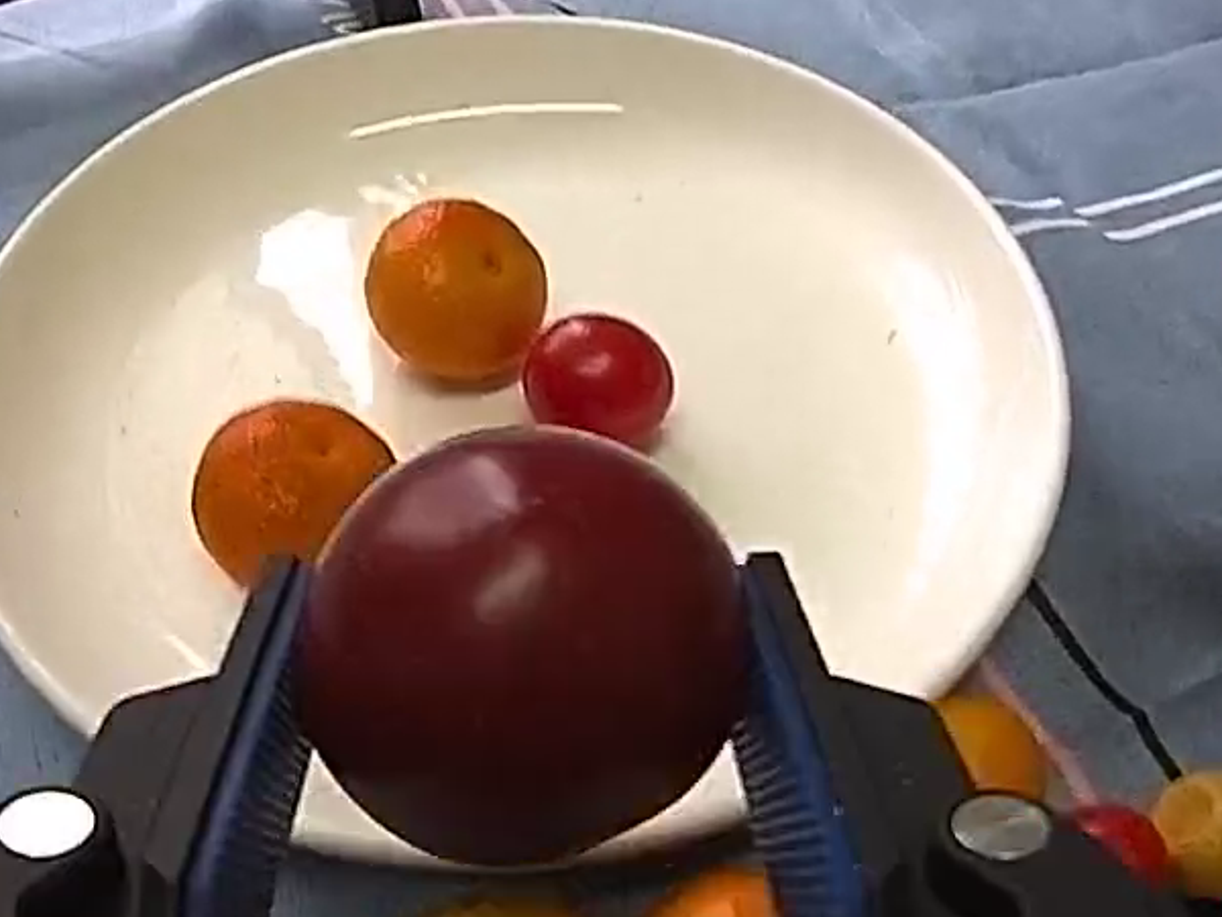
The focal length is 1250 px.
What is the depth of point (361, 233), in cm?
34.4
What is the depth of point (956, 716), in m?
0.200
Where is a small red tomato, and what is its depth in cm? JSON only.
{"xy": [597, 369], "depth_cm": 27.1}
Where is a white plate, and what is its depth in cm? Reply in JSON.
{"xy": [868, 380], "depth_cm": 29.5}
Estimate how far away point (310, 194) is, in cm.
35.2
